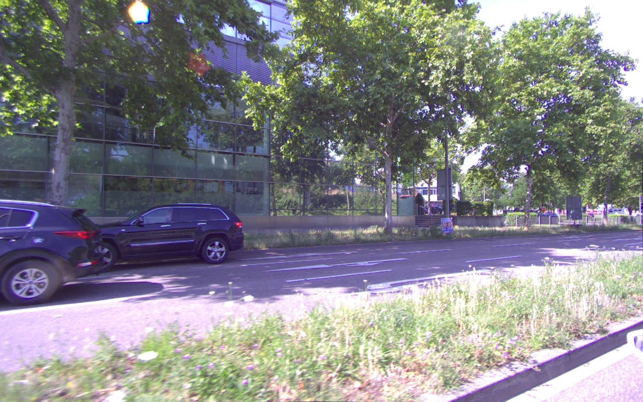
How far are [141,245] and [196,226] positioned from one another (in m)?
1.49

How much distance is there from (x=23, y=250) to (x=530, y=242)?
17.7 m

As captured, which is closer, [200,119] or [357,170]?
[200,119]

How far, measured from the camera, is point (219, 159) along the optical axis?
99.2 feet

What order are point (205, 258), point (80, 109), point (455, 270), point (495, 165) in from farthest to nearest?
point (495, 165) > point (80, 109) > point (205, 258) > point (455, 270)

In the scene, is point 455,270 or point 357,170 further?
point 357,170

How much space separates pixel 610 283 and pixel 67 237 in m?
8.74

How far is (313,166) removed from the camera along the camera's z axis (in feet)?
116

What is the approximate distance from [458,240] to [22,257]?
1654 cm

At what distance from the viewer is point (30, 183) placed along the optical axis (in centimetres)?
5355

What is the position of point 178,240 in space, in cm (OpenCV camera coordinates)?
(-413, 100, 939)

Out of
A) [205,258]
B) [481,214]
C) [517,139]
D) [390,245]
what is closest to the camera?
[205,258]

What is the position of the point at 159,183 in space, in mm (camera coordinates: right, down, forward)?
(-29871, -3534, 59953)

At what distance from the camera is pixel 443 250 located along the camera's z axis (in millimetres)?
12166

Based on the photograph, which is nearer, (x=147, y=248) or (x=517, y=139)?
(x=147, y=248)

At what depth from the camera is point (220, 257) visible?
10085 millimetres

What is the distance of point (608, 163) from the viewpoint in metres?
31.8

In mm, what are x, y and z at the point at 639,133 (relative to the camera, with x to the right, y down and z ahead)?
(28211, -5978, 29446)

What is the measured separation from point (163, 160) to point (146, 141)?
199 inches

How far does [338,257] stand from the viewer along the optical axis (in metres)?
10.2

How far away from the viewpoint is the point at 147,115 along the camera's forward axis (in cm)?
1492

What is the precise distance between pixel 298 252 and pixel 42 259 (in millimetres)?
7243

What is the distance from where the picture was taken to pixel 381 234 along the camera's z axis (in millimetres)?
16999
